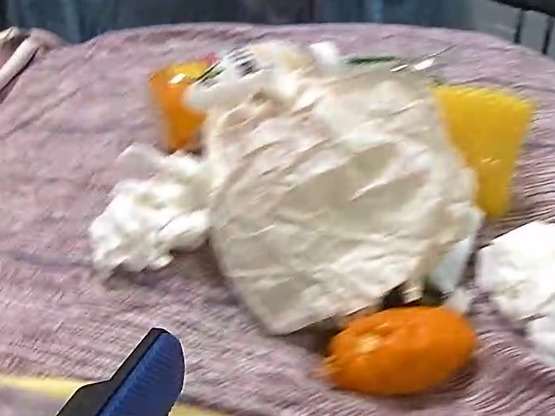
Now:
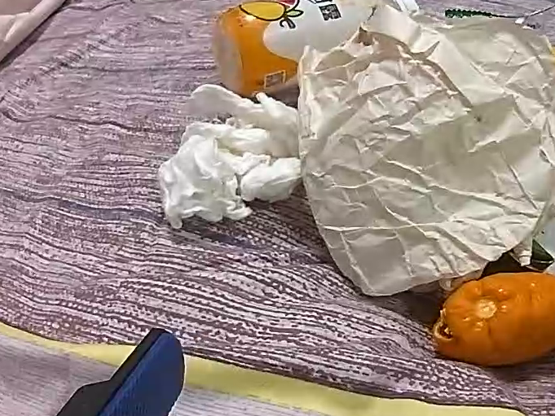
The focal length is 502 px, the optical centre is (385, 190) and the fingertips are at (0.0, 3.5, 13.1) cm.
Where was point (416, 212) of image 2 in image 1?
[308, 255]
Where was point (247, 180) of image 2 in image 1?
[164, 232]
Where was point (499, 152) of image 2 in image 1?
[383, 195]
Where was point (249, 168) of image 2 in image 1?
[169, 220]
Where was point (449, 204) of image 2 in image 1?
[339, 247]
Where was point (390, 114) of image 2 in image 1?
[278, 166]
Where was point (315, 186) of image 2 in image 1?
[219, 236]
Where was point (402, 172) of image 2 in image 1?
[292, 220]
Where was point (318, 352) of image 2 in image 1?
[213, 384]
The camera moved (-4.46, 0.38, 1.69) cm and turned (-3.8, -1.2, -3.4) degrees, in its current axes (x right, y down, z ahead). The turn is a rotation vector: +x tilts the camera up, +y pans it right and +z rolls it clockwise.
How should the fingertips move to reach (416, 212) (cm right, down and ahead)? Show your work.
Same point in image 1: (308, 255)
Lens distortion: small
With the camera's turn undone = (308, 255) rotated by (3.8, 1.2, 3.4) degrees = (316, 217)
Shift in x = 316 - 416 = -100 px
Pixels from centre = 316 - 385 = -69 px
Depth = (focal length × move right - pixels from centre × move ahead) / shift = (502 × (-4.46) - (-69) × 1.69) / (-100) = (-2238.92 - (-116.61)) / (-100) = -2122.31 / (-100) = 21.2 cm
Right of the camera = (x - centre x) × depth / focal length = (416 - 385) × 21.2 / 502 = 1.3 cm
Down from the camera = (y - centre y) × depth / focal length = (212 - 190) × 21.2 / 502 = 0.9 cm
From the fingertips = (right, down, depth) - fingertips = (1.3, 0.9, 21.2) - (0.0, 3.5, 13.1) = (1.3, -2.6, 8.1) cm
Would the fingertips close on that exact spot? no
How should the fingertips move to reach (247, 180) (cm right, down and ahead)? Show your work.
Same point in image 1: (164, 232)
Lens distortion: too large to triangulate
Depth ≈ 22.4 cm
Right of the camera = (x - centre x) × depth / focal length = (247 - 385) × 22.4 / 502 = -6.2 cm
Down from the camera = (y - centre y) × depth / focal length = (180 - 190) × 22.4 / 502 = -0.4 cm
From the fingertips = (right, down, depth) - fingertips = (-6.2, -0.4, 22.4) - (0.0, 3.5, 13.1) = (-6.2, -3.9, 9.3) cm
Would the fingertips close on that exact spot? no
